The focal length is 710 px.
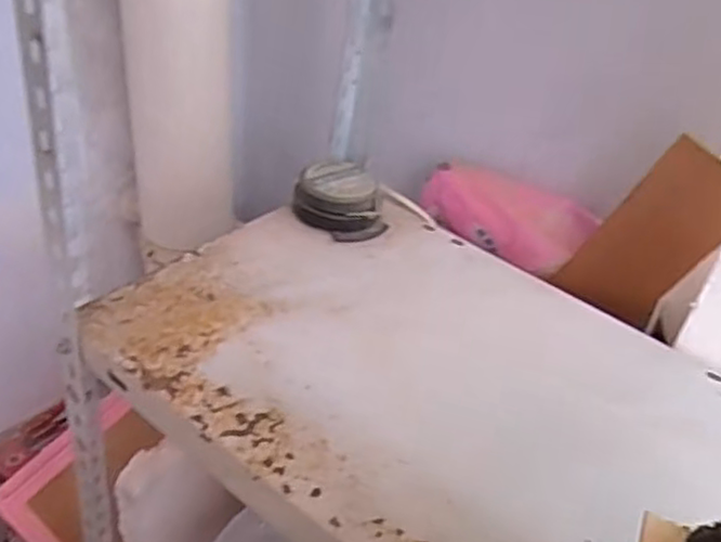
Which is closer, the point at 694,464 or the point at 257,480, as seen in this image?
the point at 257,480

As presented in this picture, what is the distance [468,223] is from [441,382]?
0.339 metres

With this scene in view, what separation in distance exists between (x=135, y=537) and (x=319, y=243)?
38.6 cm

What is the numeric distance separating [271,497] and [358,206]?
28.3 centimetres

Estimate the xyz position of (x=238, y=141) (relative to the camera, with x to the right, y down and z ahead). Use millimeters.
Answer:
(-172, -183, 1006)

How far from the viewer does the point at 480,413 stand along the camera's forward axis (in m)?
0.444

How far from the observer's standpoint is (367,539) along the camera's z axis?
372 mm

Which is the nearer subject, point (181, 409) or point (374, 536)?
point (374, 536)

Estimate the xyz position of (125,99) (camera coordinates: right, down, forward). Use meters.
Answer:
(-0.260, -0.190, 0.787)

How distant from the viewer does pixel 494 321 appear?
515mm

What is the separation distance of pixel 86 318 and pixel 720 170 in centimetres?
49.8

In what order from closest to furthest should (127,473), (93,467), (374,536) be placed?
1. (374,536)
2. (93,467)
3. (127,473)

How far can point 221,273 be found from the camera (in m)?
0.545

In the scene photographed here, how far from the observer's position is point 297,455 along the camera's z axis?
16.16 inches

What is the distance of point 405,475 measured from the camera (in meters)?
0.407

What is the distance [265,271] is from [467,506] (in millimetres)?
246

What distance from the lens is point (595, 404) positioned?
477mm

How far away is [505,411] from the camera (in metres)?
0.449

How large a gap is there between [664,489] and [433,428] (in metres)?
0.147

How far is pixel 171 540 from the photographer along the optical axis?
2.511 ft

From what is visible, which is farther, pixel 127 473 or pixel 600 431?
pixel 127 473

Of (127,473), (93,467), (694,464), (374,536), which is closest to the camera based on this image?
(374,536)

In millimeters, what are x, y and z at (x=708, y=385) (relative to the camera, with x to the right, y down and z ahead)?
(252, 83, 515)
